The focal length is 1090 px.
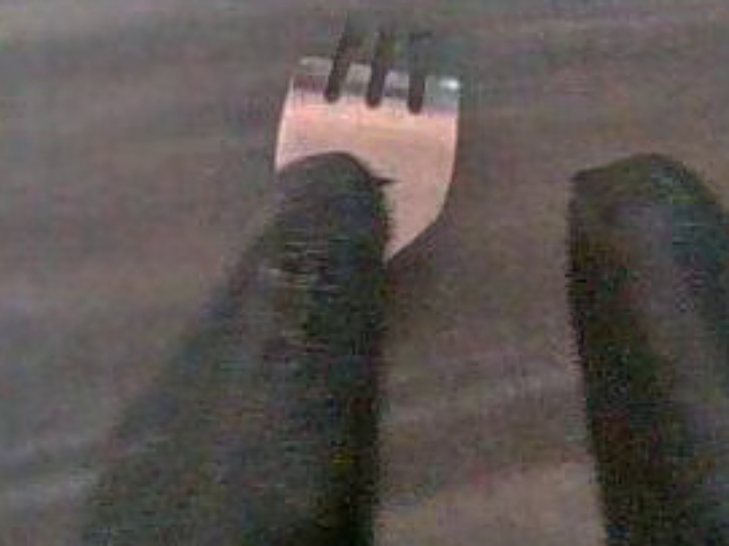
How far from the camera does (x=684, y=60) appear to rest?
0.574 ft

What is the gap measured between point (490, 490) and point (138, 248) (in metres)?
0.052

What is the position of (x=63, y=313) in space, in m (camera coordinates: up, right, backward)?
(-0.004, -0.036, -0.129)

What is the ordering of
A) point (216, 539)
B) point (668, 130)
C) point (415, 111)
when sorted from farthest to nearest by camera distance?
1. point (668, 130)
2. point (415, 111)
3. point (216, 539)

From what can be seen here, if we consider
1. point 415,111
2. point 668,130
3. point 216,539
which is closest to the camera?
point 216,539

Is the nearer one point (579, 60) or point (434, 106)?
point (434, 106)

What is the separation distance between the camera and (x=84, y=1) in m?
0.164

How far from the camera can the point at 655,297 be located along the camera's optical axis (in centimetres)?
7.4

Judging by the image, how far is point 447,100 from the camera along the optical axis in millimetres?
143

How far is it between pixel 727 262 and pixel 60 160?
95 millimetres

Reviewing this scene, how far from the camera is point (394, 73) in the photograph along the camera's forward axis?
0.481 feet

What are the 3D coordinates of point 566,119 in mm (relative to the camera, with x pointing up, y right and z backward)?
(23, 31, -162)

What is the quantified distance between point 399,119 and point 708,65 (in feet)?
0.212

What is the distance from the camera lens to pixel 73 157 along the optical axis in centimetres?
14.4

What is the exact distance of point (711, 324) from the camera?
0.071 meters

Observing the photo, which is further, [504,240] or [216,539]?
[504,240]

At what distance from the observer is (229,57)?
0.161m

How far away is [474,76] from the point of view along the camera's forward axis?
0.543 feet

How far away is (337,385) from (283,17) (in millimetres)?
110

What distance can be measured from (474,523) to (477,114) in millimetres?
65

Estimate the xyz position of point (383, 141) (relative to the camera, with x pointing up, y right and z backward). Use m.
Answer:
(0.017, 0.002, -0.139)

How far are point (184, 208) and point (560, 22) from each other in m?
0.074
